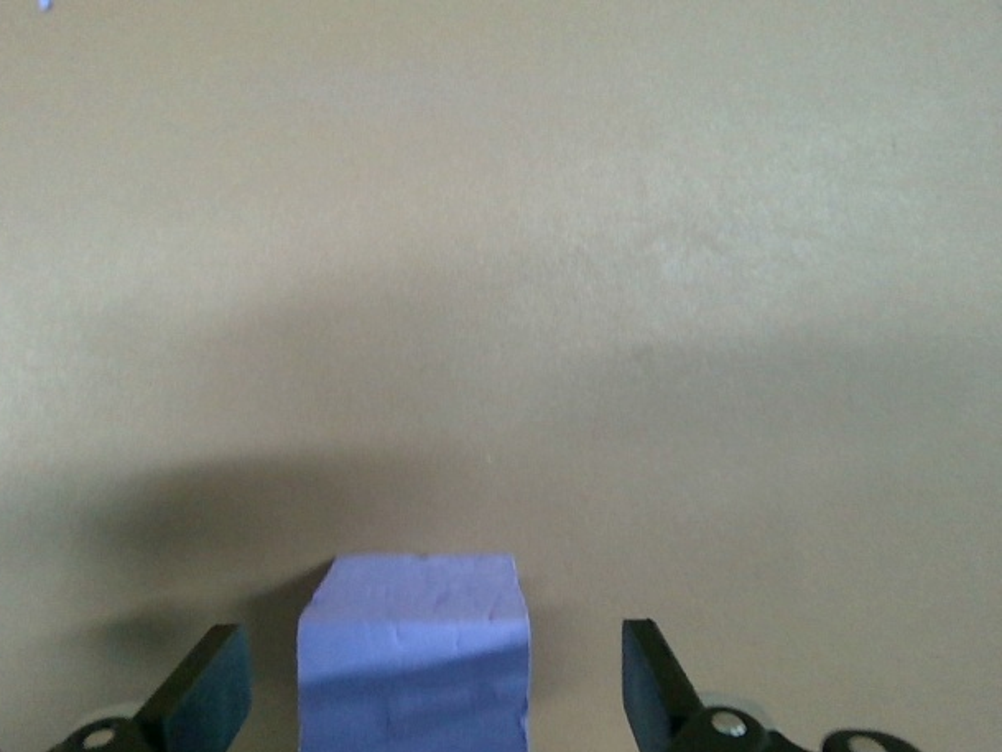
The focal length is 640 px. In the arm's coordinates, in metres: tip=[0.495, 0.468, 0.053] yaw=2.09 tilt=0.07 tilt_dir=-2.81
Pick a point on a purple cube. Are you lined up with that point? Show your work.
Purple cube: pixel (413, 675)
Where the gripper would land: (437, 629)
Offset right in the image ≈ -0.005 m
Offset up in the image ≈ -0.010 m
Image right, in the arm's axes = (cos(yaw), sin(yaw)) = (cos(2.09), sin(2.09)) = (-0.496, 0.868)
Image up, in the arm's axes = (-sin(yaw), cos(yaw)) = (-0.868, -0.496)
Move = offset right · image right + offset up · image up = -0.005 · (-0.496, 0.868) + (-0.010) · (-0.868, -0.496) = (0.011, 0.001) m
Goal = tip + move = (0.495, 0.468) + (0.011, 0.001) = (0.506, 0.469) m
Length of the move = √(0.011² + 0.001²) = 0.011 m
Lined up (within 0.02 m)? 0.011 < 0.02, so yes
